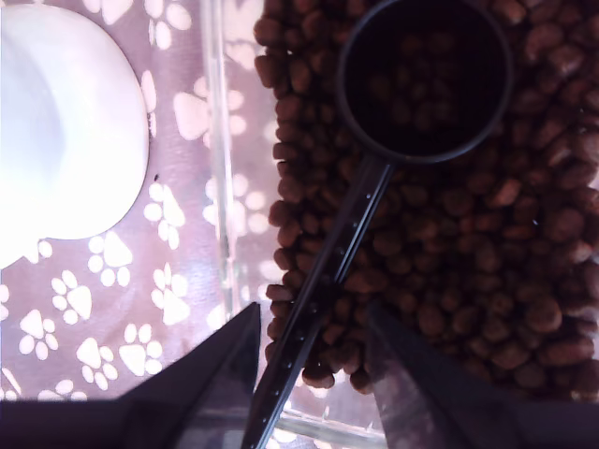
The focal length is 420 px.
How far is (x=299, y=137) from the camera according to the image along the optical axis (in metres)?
0.147

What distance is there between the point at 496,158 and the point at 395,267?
0.151 feet

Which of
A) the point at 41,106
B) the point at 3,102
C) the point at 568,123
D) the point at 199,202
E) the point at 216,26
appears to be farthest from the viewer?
the point at 199,202

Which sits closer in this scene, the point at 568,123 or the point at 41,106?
the point at 568,123

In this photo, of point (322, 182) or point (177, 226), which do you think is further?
point (177, 226)

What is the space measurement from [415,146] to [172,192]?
0.131 meters

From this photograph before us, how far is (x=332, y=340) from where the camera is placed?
149 millimetres

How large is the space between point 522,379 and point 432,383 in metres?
0.053

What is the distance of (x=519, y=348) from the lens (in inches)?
4.75

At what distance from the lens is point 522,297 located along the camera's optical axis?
121 millimetres

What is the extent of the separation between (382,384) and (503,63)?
3.43 inches

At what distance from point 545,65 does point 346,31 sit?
0.056 metres

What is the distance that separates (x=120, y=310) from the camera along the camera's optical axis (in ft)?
0.791

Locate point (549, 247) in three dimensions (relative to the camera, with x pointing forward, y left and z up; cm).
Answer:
(11.8, -6.7, -0.6)

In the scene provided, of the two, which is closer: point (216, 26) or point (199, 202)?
point (216, 26)

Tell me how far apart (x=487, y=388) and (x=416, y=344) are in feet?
0.067

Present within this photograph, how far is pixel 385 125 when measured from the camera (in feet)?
0.425

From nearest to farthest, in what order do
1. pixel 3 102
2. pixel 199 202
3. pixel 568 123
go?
pixel 568 123 → pixel 3 102 → pixel 199 202

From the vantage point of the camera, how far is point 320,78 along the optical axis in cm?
13.8

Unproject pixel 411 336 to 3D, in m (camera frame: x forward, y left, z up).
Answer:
(0.105, -0.026, -0.027)

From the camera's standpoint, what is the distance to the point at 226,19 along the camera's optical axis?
18.4 centimetres

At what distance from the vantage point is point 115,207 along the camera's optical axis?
221mm

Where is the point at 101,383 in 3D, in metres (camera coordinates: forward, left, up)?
(0.258, 0.124, -0.095)
